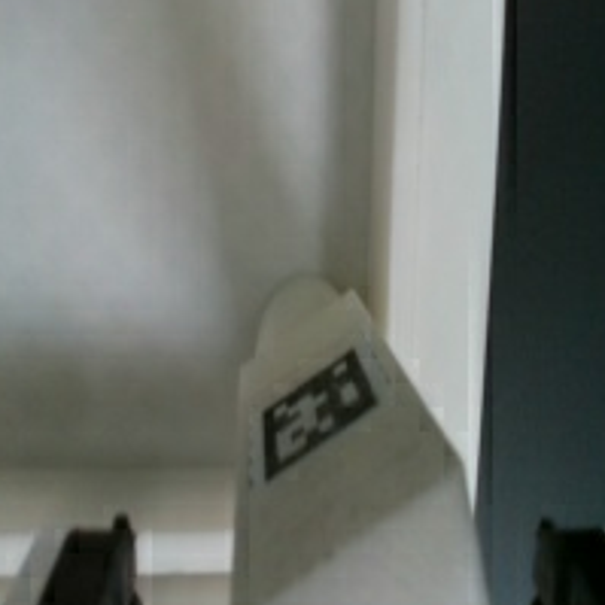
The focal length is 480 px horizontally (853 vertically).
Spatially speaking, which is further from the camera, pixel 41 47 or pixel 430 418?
pixel 41 47

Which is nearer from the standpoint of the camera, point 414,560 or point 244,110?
point 414,560

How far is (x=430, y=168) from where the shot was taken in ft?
0.39

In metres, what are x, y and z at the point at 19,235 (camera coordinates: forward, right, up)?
(0.137, -0.080, 0.011)

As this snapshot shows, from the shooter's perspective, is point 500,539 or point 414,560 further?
point 500,539

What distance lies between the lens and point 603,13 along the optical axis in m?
0.15

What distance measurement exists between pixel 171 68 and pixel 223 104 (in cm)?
1.5

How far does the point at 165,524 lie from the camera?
12.3cm

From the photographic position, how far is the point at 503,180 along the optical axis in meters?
0.15

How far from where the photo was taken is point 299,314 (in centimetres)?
13.7

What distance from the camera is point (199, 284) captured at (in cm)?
14.3

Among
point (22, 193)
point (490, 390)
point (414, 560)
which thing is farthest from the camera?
point (490, 390)

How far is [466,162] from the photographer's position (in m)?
0.12

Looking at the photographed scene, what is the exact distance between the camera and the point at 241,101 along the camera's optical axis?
0.455 ft

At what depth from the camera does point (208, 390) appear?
0.481 feet

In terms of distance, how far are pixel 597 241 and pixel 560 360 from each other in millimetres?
24

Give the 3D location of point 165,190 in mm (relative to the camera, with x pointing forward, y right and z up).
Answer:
(140, -40, 18)

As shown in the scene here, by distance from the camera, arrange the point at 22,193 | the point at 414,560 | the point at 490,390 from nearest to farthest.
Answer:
the point at 414,560 → the point at 22,193 → the point at 490,390

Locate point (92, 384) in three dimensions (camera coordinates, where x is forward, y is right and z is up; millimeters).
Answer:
(143, -62, -14)

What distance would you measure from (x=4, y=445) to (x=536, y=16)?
174 mm

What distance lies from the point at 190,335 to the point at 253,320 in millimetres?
19

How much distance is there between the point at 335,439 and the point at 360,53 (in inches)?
3.26
